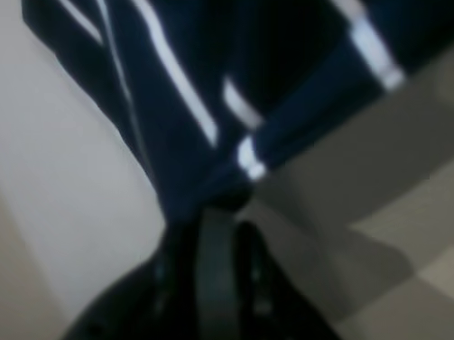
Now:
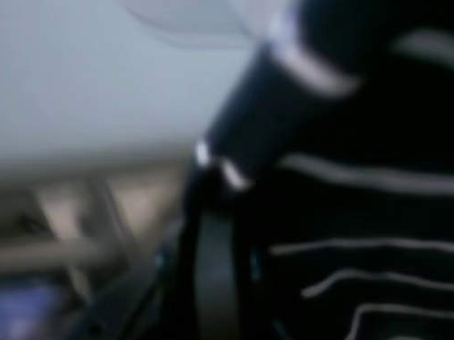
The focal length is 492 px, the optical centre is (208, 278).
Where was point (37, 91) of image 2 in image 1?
out of view
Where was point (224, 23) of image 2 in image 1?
out of view
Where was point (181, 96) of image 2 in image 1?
out of view
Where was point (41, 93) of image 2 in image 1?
out of view
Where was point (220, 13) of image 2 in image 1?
out of view
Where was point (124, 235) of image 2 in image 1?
out of view
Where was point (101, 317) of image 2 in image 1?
on the gripper
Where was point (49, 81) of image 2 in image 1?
out of view
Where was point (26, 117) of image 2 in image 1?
out of view
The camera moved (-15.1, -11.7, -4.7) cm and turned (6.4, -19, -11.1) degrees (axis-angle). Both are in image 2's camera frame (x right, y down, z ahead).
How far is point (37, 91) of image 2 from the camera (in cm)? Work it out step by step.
Same point in image 1: out of view, so can't triangulate
Depth by eye ≈ 29.3 cm
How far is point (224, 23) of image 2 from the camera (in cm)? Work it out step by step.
Same point in image 1: out of view, so can't triangulate
Depth by eye ≈ 37.8 cm
